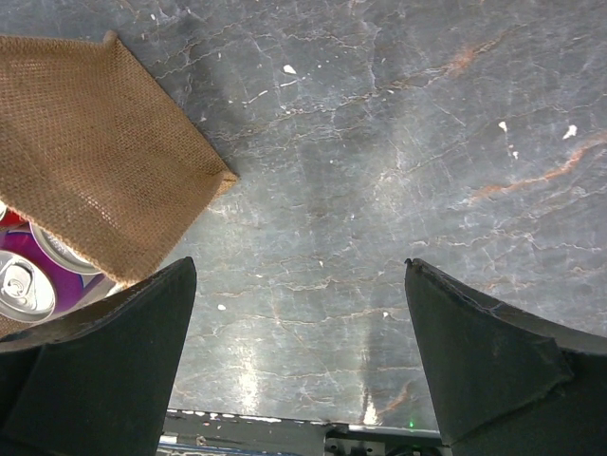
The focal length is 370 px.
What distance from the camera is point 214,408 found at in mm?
424

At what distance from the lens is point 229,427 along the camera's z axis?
0.433 m

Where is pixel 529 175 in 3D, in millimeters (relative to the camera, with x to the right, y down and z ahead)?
(173, -41, 280)

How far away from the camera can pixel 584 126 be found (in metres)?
0.262

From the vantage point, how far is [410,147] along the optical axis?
281 millimetres

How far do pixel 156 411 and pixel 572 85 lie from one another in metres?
0.310

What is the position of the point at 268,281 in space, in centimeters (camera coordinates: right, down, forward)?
(-3.2, 4.9, 34.4)

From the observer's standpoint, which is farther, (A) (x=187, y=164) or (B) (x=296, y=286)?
(B) (x=296, y=286)

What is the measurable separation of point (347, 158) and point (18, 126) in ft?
0.674

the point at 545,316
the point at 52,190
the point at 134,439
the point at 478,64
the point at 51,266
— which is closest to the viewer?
the point at 134,439

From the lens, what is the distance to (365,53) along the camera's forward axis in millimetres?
258

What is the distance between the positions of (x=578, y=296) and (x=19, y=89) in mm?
423

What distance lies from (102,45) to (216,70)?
76mm

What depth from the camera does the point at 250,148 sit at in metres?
0.295

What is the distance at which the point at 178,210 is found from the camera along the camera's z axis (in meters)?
0.234

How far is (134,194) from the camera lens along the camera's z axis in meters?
0.213

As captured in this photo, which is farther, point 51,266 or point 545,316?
point 545,316
